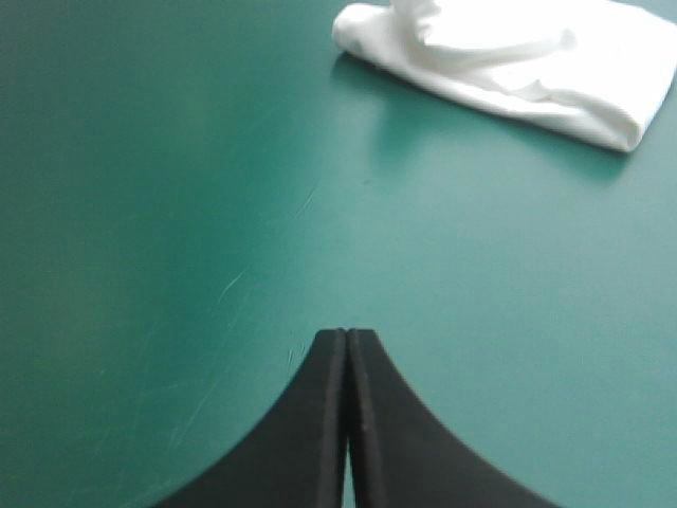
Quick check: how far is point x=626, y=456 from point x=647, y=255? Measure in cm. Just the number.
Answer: 12.7
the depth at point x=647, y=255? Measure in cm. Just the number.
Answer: 30.9
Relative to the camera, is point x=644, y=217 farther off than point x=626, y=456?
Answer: yes
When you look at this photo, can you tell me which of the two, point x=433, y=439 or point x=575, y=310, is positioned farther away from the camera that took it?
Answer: point x=575, y=310
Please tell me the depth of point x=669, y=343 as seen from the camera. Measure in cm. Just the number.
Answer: 26.9
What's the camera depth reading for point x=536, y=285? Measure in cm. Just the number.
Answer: 29.2
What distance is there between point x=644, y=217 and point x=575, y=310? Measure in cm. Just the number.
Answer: 9.5
